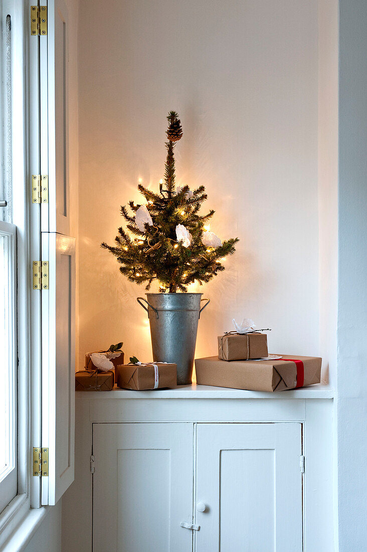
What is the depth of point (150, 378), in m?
1.770
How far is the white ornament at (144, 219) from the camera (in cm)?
188.0
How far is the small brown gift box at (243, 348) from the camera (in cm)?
183.1
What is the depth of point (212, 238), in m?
1.872
